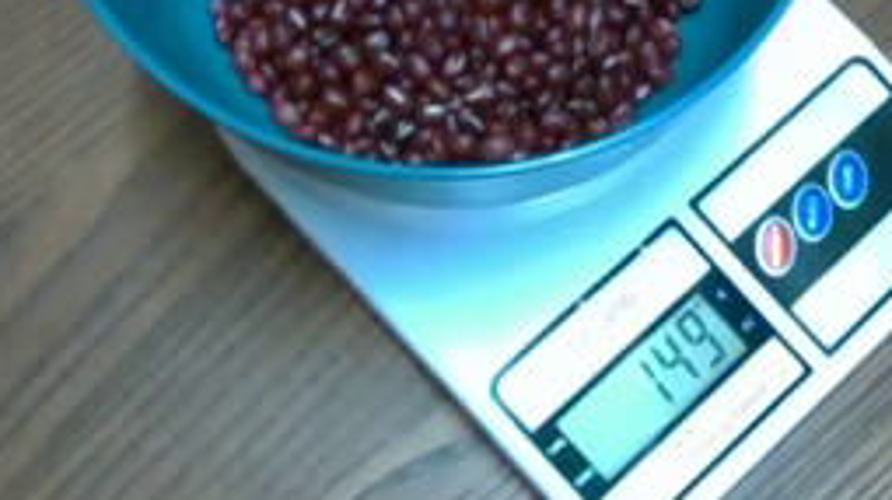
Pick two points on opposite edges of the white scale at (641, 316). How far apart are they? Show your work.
Real size ≈ 15.0 cm
Edges: (430, 368), (830, 7)
Apparent size = √((830 − 430)² + (368 − 7)²) = 539 px
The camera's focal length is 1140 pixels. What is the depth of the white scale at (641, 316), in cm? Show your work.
Depth = focal length × real size ÷ apparent size = 1140 × 15.0 ÷ 539 = 31.7 cm
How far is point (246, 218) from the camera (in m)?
0.316
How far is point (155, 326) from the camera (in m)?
0.307
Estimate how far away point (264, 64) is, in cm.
27.5
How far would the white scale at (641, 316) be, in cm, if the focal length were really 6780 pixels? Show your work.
Depth = focal length × real size ÷ apparent size = 6780 × 15.0 ÷ 539 = 188.7 cm
